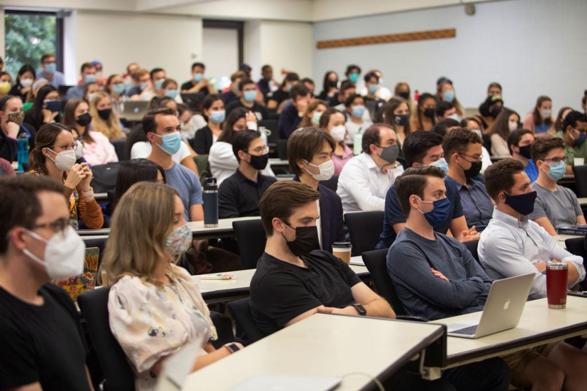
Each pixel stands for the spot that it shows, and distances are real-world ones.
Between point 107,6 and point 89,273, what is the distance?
11322 mm

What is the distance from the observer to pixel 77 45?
1323 centimetres

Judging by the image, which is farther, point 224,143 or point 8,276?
point 224,143

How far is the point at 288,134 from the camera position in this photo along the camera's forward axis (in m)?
9.12

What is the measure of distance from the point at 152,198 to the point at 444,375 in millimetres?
1408

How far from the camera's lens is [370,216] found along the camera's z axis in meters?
4.38

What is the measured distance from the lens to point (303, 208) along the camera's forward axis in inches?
115

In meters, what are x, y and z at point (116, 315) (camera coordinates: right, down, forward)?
(-0.56, 0.38, 2.38)

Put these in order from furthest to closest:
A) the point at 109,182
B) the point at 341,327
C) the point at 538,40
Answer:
the point at 538,40 → the point at 109,182 → the point at 341,327

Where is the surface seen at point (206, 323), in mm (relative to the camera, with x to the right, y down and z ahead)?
(-297, 438, 2570)

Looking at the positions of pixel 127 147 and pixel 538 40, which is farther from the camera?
pixel 538 40

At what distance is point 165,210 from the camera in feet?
8.14

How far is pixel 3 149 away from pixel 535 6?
30.1ft

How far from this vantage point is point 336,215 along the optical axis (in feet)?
14.1

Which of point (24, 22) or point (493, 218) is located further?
point (24, 22)

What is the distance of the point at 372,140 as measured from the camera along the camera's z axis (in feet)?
17.1

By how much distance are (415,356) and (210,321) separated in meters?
0.74

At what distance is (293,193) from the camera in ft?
9.60

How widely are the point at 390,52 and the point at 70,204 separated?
435 inches

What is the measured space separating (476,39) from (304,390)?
11.9 m

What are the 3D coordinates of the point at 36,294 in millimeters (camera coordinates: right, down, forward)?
(-704, 271, 2064)

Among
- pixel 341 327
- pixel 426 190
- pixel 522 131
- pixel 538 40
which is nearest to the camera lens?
pixel 341 327

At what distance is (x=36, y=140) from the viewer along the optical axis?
4.37 metres
